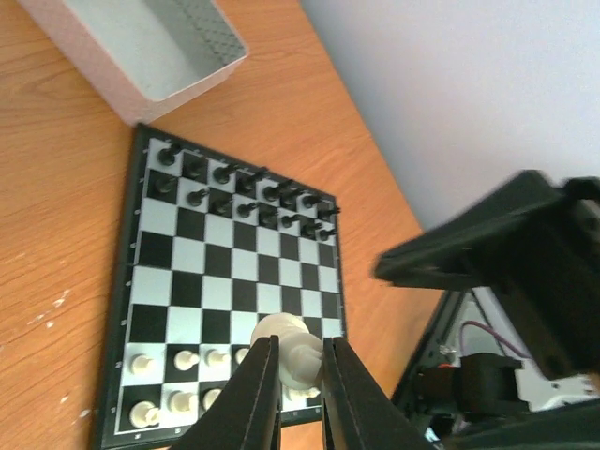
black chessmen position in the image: (247, 184)
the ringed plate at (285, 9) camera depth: Not in this picture.
